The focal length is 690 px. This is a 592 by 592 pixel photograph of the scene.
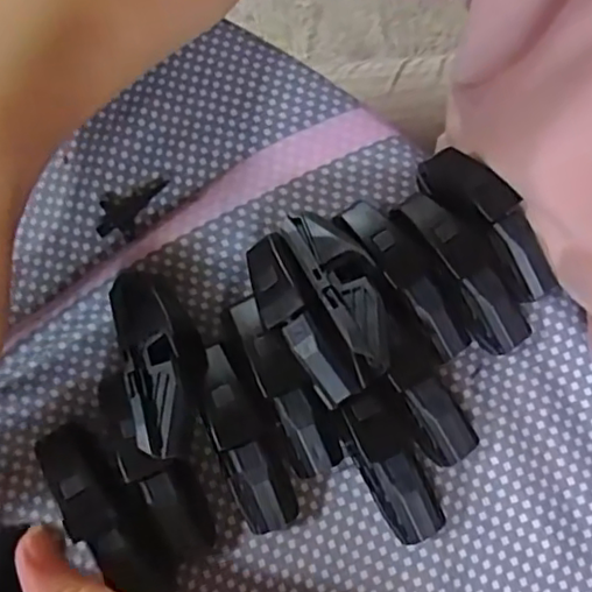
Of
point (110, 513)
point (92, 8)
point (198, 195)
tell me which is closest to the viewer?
point (110, 513)

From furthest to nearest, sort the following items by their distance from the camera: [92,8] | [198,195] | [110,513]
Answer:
[198,195] → [92,8] → [110,513]

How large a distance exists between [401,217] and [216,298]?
8.2 cm

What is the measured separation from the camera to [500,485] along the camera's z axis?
10.32 inches

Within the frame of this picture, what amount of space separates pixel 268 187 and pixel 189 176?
0.03 m

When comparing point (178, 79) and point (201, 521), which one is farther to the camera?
point (178, 79)

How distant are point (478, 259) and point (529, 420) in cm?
6.7

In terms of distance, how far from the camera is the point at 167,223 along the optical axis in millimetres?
280

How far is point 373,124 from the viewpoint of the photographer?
0.30 meters

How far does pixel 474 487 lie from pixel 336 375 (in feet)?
0.24

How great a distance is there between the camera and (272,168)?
295 mm

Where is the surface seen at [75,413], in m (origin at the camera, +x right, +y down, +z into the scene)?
(-0.086, 0.046, 0.267)

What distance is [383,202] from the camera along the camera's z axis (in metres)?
0.29

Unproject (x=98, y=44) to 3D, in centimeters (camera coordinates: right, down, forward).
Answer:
(-7.3, -9.3, 26.1)

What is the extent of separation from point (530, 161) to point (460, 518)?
13.6 centimetres

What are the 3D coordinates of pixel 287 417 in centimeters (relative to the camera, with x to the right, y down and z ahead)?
(-0.3, 4.5, 25.2)

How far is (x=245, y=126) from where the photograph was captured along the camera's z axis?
0.990ft

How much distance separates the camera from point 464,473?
10.40 inches

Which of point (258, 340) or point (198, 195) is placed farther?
point (198, 195)

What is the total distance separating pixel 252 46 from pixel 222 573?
8.83 inches

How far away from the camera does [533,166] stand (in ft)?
0.83

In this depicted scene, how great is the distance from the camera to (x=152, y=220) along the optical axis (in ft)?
0.95

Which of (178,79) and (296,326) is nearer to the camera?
(296,326)
